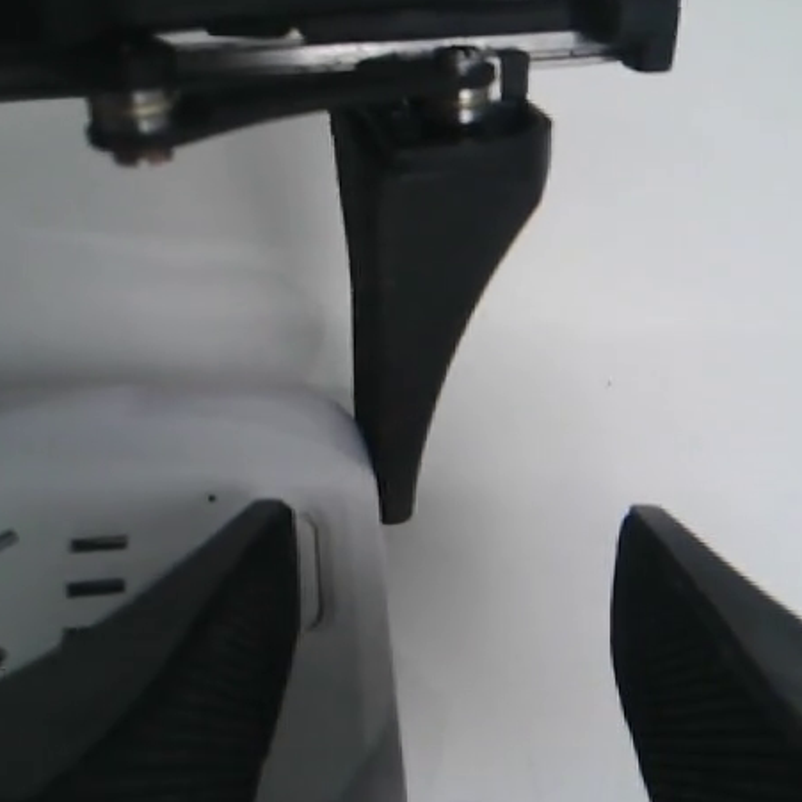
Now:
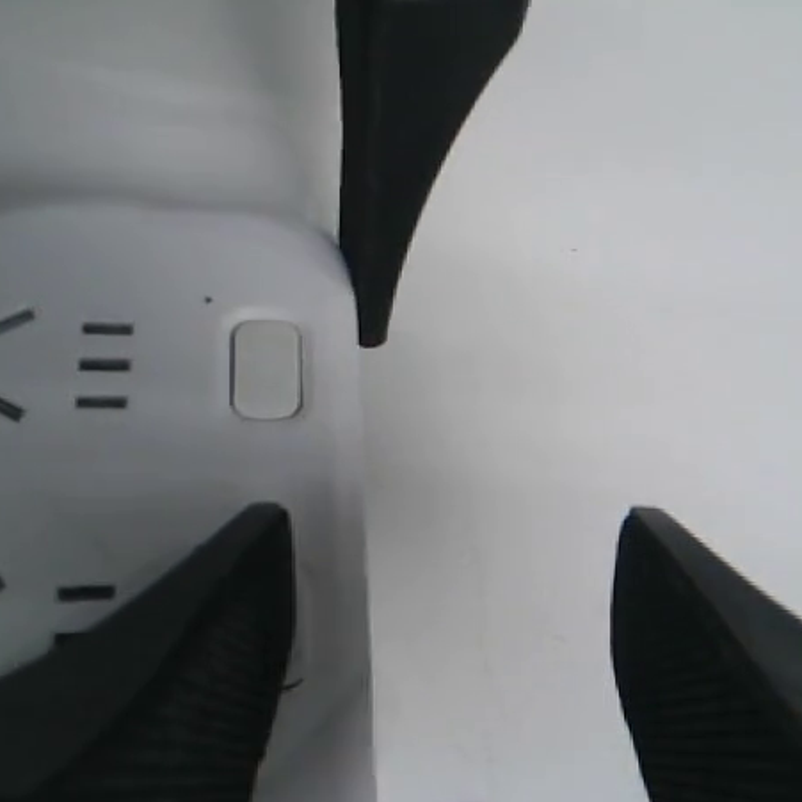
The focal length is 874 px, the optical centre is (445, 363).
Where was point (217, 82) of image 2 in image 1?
[219, 230]
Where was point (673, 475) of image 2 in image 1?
hidden
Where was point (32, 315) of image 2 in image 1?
[14, 536]
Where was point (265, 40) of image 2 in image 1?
[267, 180]
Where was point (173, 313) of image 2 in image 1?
[172, 515]
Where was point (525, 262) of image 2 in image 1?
[557, 395]
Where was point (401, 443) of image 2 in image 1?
[435, 616]
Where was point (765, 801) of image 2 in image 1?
on the gripper
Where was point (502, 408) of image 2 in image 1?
[545, 564]
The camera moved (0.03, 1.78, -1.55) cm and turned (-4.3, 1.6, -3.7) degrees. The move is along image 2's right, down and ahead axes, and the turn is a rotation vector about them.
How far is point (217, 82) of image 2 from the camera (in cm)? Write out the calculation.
In image 1: (219, 230)
Lens distortion: small
With the camera's turn undone = (219, 230) rotated by (4.3, -1.6, 3.7) degrees = (201, 145)
Disparity in y = 145 - 82 = 63 px
Pixels from centre = 145 - 363 = -218 px
Depth = (focal length * move down - pixels from centre * move ahead) / disparity = (874 * 1.78 - (-218) * (-1.55)) / 63 = (1555.72 - 337.9) / 63 = 1217.82 / 63 = 19.3 cm
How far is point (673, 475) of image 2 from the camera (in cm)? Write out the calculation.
In image 1: hidden, so can't triangulate
Estimated depth ~ 19.7 cm
